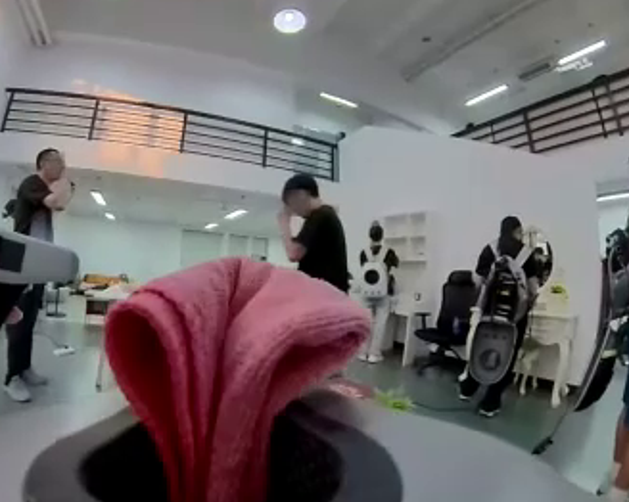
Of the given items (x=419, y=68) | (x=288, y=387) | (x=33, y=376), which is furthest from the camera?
(x=419, y=68)

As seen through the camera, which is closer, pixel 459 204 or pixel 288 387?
pixel 288 387

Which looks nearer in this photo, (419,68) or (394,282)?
(394,282)

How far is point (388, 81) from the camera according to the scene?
583.7 cm

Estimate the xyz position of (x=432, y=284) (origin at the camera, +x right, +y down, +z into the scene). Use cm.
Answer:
(146.7, 41.3, 367.5)

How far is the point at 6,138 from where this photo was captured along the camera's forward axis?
2493mm

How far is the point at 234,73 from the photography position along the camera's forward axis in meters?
4.508

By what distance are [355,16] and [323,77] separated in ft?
4.265

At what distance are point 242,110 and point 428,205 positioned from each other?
3.304m

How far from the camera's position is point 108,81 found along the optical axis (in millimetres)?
3370

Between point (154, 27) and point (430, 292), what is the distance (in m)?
5.759

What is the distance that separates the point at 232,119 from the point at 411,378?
443.7cm

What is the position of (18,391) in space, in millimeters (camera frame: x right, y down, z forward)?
(-1852, 1010, 1153)

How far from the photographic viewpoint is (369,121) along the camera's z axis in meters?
5.996

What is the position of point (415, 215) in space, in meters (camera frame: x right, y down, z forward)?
(1.320, -0.447, 3.864)

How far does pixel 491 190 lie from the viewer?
3.197 meters

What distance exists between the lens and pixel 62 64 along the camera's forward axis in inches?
115.94

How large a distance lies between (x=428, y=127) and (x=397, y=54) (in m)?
1.718

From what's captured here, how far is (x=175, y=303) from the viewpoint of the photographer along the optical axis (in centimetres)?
7.4

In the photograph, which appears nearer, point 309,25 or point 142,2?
point 142,2

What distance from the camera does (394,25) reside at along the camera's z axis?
4719 mm

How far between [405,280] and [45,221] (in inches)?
157.02

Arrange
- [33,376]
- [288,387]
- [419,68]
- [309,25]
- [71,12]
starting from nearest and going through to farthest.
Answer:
[288,387], [33,376], [71,12], [309,25], [419,68]
